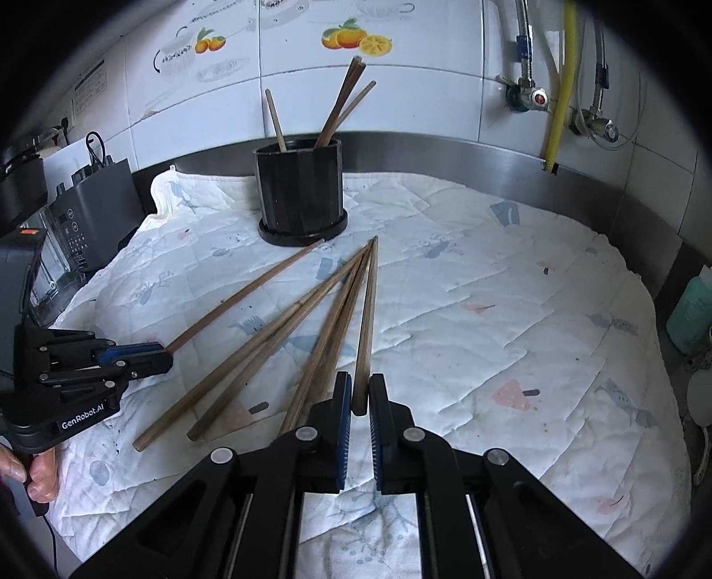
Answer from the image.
[request] Is pixel (278, 384) set back farther from the camera than pixel (170, 202)? Return JSON.
[reply] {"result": false}
[request] From this vantage point, how far off is pixel (163, 455)? In centimeters, please. Return JSON.
[reply] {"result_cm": 12}
[request] I'm trying to figure out how much farther back pixel (492, 176) is than pixel (560, 287). Any idea? In centimeters, please. Return JSON.
[reply] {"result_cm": 9}
[request] Where along the depth axis is pixel (322, 336), counting from the camera? In centimeters, please. Return JSON.
[reply] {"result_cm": 20}
[request] distance camera pixel (476, 491)
In centimeters, please. Return JSON.
[reply] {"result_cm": 6}
[request] Compute the norm of the vector from pixel (560, 287) to pixel (278, 384). In centimeters, please. Return JSON.
[reply] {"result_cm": 30}
